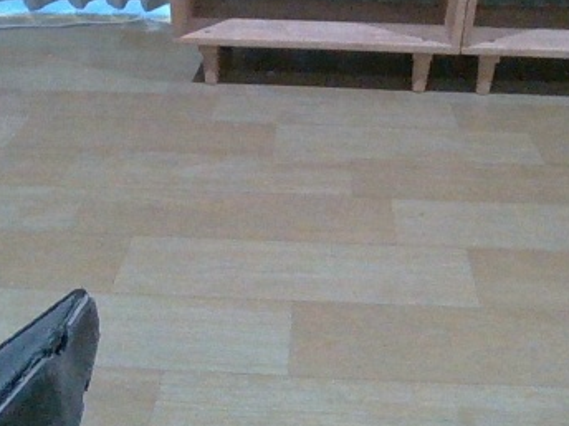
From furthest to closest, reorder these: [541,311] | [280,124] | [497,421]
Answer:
[280,124], [541,311], [497,421]

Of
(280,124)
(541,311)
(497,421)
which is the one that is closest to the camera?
(497,421)

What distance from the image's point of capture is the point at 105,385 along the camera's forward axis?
0.778 m

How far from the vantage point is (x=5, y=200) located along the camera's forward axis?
1.083 meters

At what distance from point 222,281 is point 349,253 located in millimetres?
191

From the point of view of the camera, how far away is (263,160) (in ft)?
3.900

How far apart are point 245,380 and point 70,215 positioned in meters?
0.444

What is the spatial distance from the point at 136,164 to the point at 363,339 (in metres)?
0.558

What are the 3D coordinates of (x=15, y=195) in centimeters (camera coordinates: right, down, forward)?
(-44.4, -2.9, 109.7)

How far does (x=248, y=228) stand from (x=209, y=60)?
567 millimetres

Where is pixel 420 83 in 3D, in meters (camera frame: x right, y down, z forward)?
(0.301, -0.287, 1.436)

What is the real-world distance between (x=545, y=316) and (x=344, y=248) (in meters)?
0.289

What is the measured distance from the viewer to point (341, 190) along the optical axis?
110.9 cm

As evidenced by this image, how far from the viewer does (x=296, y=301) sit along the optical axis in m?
0.886

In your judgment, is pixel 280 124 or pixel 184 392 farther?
pixel 280 124

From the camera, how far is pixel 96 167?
1.173 meters

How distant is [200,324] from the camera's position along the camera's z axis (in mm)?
848

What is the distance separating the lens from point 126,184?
1.124 m

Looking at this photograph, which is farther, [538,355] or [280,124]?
[280,124]

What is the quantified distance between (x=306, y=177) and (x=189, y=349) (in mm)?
425

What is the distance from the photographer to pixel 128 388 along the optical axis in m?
0.767

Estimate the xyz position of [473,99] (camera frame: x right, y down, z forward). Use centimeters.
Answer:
(41.2, -24.7, 141.7)
